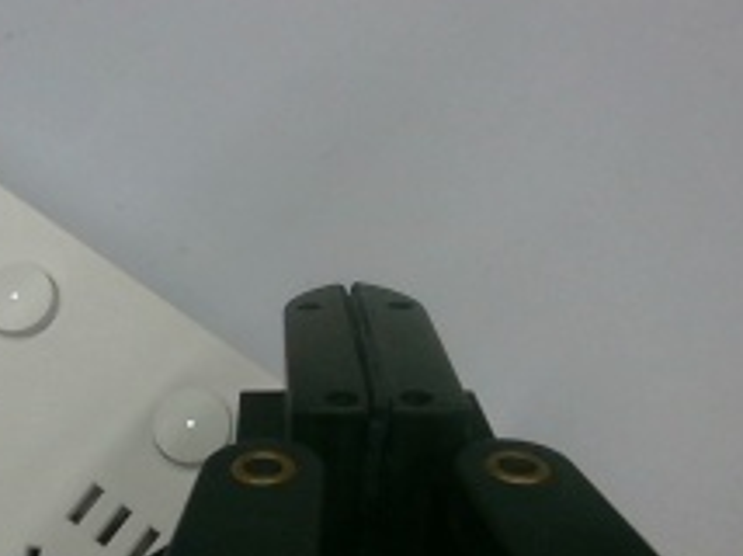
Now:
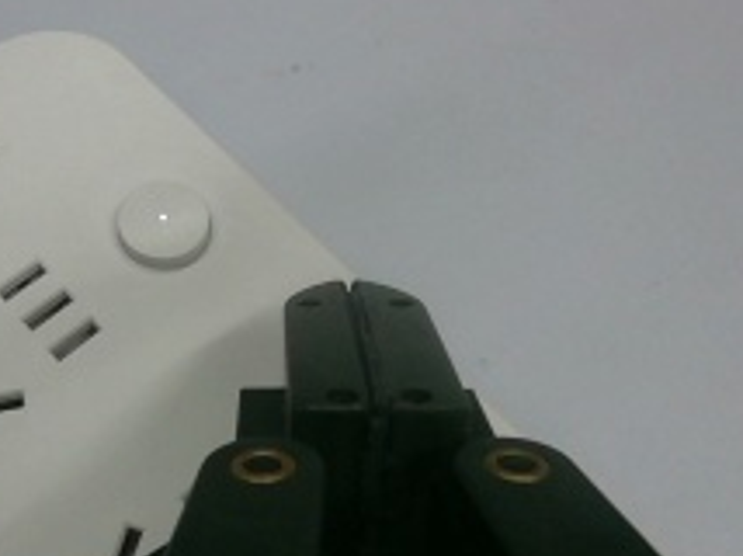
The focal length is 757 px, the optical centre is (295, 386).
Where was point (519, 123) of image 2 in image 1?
[198, 48]
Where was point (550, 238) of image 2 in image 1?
[228, 138]
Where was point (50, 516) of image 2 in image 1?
out of view
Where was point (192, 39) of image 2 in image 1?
out of view
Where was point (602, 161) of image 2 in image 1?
[270, 66]
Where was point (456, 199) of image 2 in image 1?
[148, 122]
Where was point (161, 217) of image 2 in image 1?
out of view
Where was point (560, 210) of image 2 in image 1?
[236, 114]
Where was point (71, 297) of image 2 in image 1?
out of view
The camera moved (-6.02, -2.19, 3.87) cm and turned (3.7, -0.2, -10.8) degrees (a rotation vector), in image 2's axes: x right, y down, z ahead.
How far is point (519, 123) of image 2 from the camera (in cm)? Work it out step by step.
Same point in image 1: (198, 48)
Lens distortion: small
Corrected for the turn = (198, 48) rotated by (-3.7, 0.2, 10.8) degrees = (262, 93)
Disparity in x = 262 - 519 = -257 px
Pixels from centre = 262 - 295 = -33 px
Depth = (focal length * move right - pixels from centre * move ahead) / disparity = (757 * (-6.02) - (-33) * 3.87) / (-257) = (-4557.14 - (-127.71)) / (-257) = -4429.43 / (-257) = 17.2 cm
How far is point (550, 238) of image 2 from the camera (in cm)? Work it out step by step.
Same point in image 1: (228, 138)
Lens distortion: small
Corrected for the turn = (228, 138) rotated by (-3.7, 0.2, 10.8) degrees = (274, 183)
Disparity in x = 274 - 550 = -276 px
Pixels from centre = 274 - 295 = -21 px
Depth = (focal length * move right - pixels from centre * move ahead) / disparity = (757 * (-6.02) - (-21) * 3.87) / (-276) = (-4557.14 - (-81.27)) / (-276) = -4475.87 / (-276) = 16.2 cm
